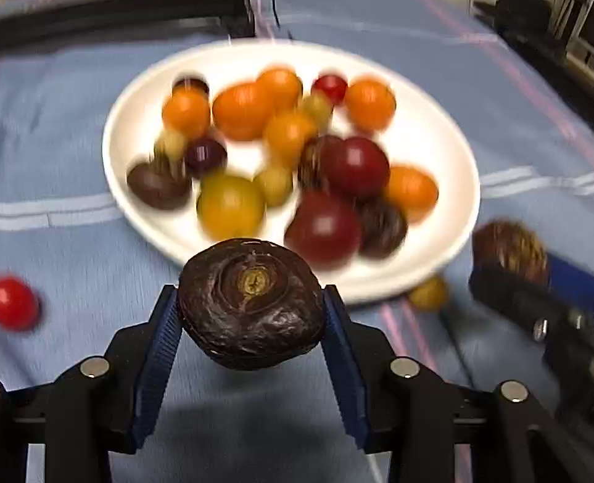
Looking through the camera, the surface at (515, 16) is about nine hundred fourteen millimetres away.
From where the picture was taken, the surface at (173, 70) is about two hundred sixty-six millimetres away.
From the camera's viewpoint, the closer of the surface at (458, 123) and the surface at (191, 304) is the surface at (191, 304).
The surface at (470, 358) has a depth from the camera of one hundred ninety-six millimetres.
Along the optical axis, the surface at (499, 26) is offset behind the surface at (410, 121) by seven hundred twenty-one millimetres.
